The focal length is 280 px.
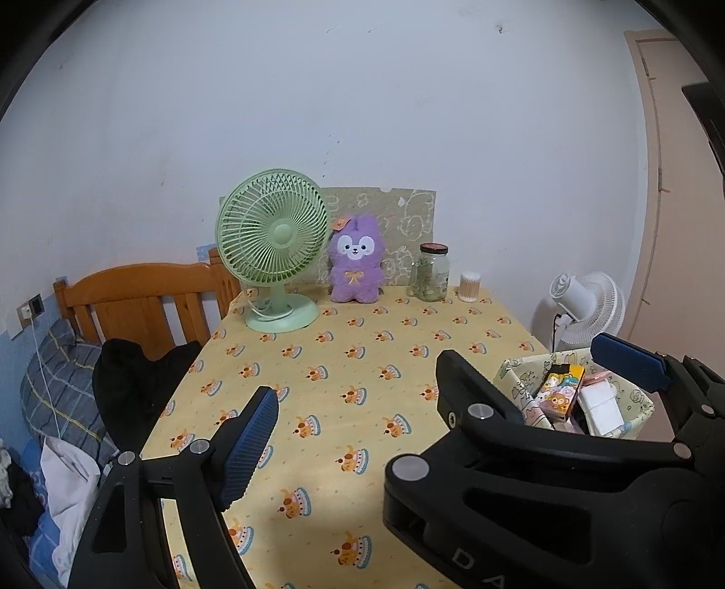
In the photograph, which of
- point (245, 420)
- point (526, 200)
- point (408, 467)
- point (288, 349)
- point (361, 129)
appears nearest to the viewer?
point (408, 467)

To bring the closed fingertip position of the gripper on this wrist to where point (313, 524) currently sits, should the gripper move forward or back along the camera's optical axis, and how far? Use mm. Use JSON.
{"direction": "forward", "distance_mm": 89}

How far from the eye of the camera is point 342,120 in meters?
0.589

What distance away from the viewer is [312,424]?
1.146 ft

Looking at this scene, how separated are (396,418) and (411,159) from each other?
2.074ft

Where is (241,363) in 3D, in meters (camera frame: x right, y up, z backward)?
(-0.222, -0.084, -0.463)

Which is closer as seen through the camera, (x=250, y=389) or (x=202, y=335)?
(x=250, y=389)

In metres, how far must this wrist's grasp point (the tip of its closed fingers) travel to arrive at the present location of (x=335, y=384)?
0.306

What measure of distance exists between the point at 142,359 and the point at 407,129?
1032 mm

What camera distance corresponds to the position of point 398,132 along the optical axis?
0.616 metres

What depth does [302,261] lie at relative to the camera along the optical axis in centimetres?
51.1

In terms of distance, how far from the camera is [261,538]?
0.197 meters

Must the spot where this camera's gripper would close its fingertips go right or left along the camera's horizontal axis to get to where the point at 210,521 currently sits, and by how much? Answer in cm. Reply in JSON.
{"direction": "left", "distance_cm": 3.8}

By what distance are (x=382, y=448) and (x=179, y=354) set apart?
79.6 cm

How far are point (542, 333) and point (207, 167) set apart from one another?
1272 millimetres

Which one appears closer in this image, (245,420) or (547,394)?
(245,420)

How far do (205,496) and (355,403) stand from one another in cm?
34.3

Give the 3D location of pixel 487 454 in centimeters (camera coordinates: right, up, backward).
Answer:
(3.0, -3.4, -5.8)

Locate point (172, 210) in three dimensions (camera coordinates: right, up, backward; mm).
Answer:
(-563, 310, -630)

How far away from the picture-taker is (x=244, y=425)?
87 mm

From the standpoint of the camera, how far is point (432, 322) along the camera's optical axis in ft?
2.005

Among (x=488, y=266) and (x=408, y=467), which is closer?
(x=408, y=467)

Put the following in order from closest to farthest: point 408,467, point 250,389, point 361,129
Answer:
point 408,467, point 250,389, point 361,129

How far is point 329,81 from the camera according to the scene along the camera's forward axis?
53.2cm

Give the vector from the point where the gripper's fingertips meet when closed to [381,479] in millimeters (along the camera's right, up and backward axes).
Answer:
(18, -147, -145)

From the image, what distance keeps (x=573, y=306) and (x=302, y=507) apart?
34.04 inches

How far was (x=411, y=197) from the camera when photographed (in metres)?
0.701
